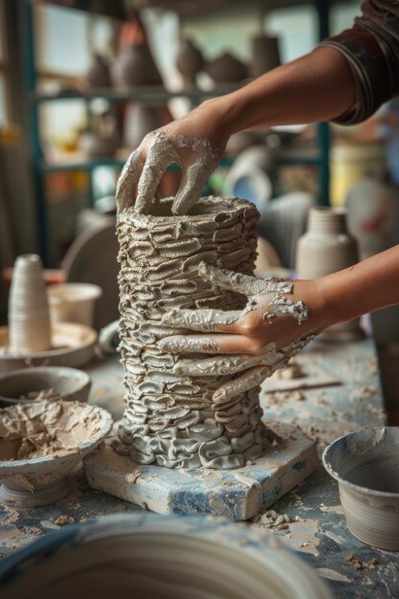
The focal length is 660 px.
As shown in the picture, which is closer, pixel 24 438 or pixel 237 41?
pixel 24 438

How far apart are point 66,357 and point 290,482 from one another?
966mm

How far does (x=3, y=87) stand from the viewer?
6597mm

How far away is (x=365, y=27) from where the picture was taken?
1.74 metres

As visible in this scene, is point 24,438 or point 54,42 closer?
point 24,438

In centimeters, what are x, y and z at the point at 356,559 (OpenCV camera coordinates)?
(28, 46, 116)

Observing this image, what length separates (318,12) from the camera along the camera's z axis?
4.12m

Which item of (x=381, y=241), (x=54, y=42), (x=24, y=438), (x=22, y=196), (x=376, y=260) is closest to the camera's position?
(x=376, y=260)

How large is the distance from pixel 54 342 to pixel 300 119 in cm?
119

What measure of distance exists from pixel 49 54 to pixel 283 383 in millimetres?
6565

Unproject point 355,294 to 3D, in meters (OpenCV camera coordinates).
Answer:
(0.29, -0.01, 1.23)

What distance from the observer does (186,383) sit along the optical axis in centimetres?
139

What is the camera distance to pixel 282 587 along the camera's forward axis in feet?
2.67

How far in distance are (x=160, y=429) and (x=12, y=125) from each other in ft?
19.7

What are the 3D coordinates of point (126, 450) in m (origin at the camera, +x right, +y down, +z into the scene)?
(-0.16, 0.34, 1.48)

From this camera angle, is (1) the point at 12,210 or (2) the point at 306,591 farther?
(1) the point at 12,210

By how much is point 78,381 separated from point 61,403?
22 cm

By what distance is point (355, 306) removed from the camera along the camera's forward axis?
1245 mm

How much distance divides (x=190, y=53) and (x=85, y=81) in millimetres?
883

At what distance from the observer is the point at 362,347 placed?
7.91ft

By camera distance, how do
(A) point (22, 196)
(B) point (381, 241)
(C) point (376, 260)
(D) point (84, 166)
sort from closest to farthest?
(C) point (376, 260) → (B) point (381, 241) → (D) point (84, 166) → (A) point (22, 196)

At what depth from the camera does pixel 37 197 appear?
5.11 metres

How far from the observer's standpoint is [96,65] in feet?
16.2
